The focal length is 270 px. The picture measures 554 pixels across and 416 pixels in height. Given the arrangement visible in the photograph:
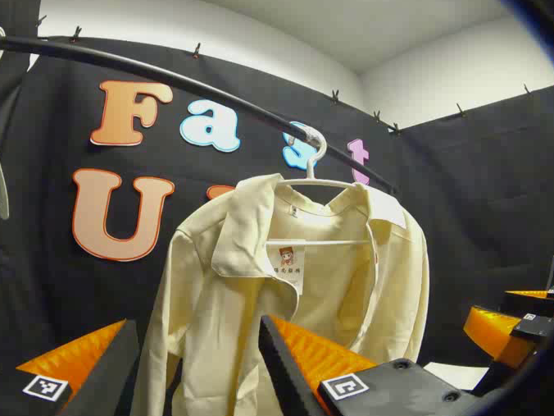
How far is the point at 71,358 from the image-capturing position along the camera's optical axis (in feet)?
0.231

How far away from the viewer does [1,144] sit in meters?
0.472

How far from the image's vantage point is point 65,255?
61.4cm

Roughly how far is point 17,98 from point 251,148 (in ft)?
3.077

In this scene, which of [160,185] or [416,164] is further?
[416,164]

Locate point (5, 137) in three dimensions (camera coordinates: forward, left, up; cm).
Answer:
(48.3, 87.6, 27.7)

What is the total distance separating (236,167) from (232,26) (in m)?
1.442

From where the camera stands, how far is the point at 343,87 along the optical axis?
2.098 metres

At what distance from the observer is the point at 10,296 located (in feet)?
1.421

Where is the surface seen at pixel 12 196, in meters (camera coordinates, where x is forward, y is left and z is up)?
(0.503, 0.805, 0.036)

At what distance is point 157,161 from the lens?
0.795 m

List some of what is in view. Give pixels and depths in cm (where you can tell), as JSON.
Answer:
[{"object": "white hanger", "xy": [311, 178]}, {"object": "black rail", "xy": [166, 80], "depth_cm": 23.8}]

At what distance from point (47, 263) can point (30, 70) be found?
88.5 centimetres

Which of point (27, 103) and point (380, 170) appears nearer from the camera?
point (27, 103)

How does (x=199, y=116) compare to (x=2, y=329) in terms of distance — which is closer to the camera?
(x=2, y=329)

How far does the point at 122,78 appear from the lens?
754mm

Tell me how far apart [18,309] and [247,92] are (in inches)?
48.46

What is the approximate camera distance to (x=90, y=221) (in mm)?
661
